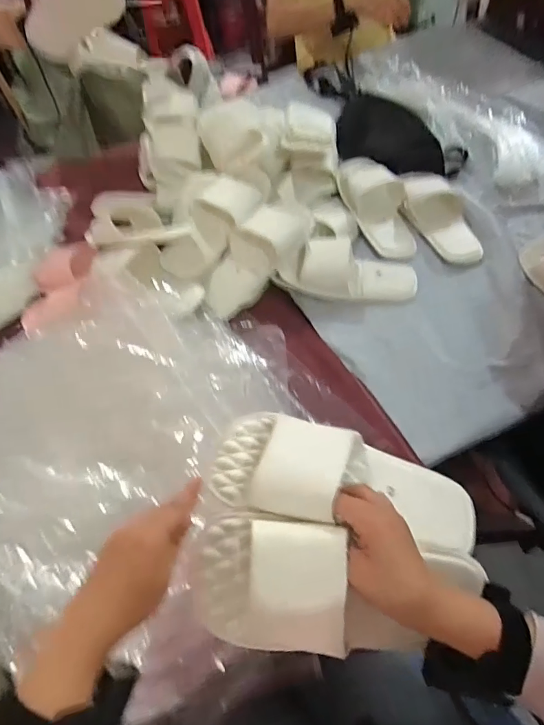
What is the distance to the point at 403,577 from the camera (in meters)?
0.342

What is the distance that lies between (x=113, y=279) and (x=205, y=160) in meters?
0.335

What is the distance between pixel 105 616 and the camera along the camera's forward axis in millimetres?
318

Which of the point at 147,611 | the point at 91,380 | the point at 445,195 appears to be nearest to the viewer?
the point at 147,611

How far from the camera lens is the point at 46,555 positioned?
467mm

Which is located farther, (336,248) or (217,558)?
(336,248)

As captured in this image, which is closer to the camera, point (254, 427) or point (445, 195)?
point (254, 427)

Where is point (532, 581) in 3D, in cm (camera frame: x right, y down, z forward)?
(55.3, 46.5, 90.8)

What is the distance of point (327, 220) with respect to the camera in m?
0.739

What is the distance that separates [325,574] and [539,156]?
82.0 cm

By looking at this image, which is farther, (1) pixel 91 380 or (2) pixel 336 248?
(2) pixel 336 248

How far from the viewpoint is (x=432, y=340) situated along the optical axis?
612mm

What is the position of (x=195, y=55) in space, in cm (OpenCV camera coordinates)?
(-18.8, -75.9, 109.0)

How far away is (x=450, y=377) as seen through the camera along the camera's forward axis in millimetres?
607

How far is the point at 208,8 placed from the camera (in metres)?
2.043

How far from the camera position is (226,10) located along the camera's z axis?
2.041 m

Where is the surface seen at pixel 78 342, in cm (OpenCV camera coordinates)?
(-26.6, -2.8, 60.2)

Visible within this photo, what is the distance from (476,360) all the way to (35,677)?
58.8 centimetres

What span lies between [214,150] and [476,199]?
469mm

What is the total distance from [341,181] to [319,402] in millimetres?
426

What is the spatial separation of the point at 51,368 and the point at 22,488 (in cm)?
16.1

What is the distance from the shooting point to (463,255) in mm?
707

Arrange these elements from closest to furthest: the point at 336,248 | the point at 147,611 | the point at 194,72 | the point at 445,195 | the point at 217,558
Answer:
the point at 147,611 < the point at 217,558 < the point at 336,248 < the point at 445,195 < the point at 194,72
